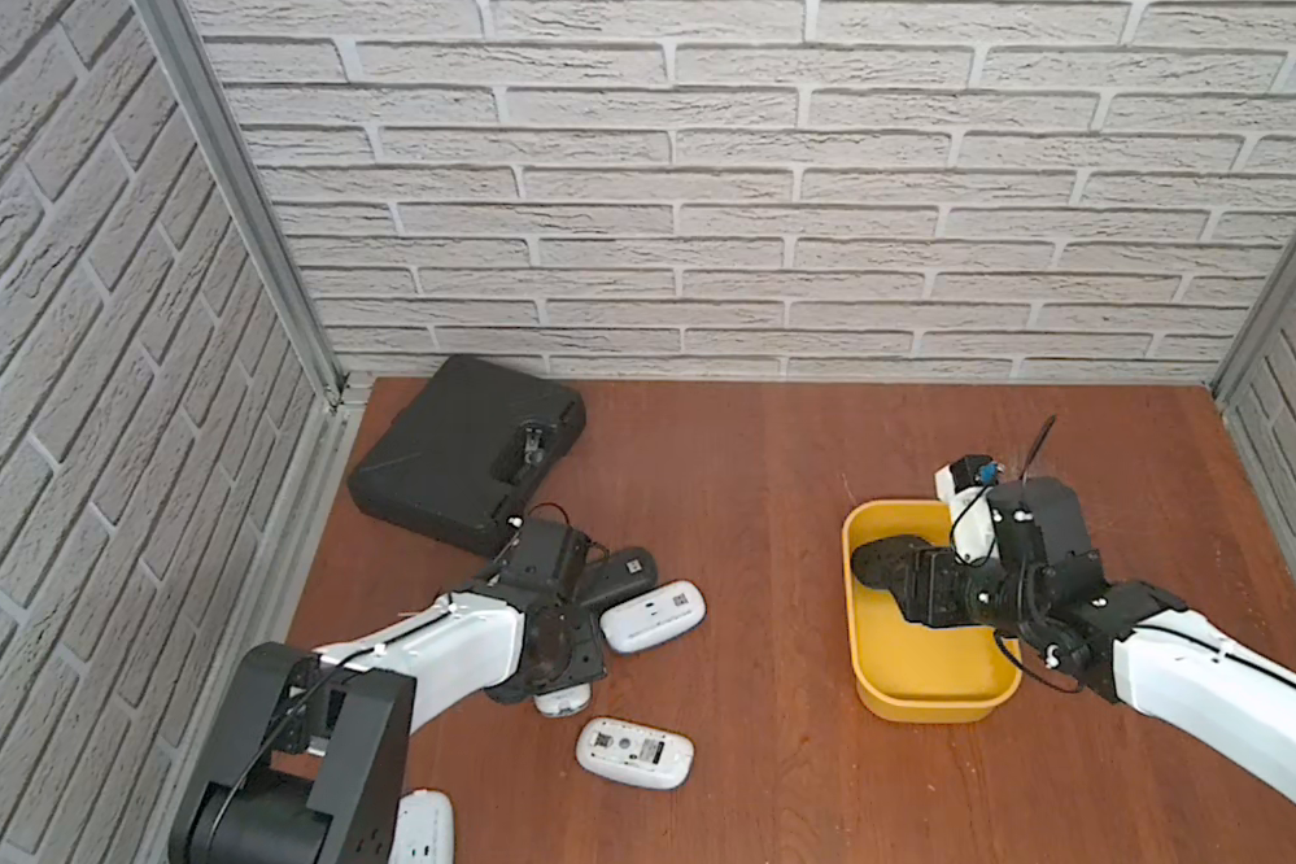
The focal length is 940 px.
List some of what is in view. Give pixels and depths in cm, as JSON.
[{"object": "black carrying case", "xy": [457, 463], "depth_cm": 107.0}]
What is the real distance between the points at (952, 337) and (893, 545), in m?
0.327
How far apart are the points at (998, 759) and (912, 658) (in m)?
0.125
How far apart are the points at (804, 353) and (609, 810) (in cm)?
62.9
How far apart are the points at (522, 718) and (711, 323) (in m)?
0.541
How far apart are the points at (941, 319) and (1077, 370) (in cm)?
21.5
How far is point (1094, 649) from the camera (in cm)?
63.1
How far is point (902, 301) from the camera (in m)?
1.174
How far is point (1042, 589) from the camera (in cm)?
68.5
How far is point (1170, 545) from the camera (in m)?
1.080
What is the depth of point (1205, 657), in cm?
57.7
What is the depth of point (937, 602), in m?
0.791
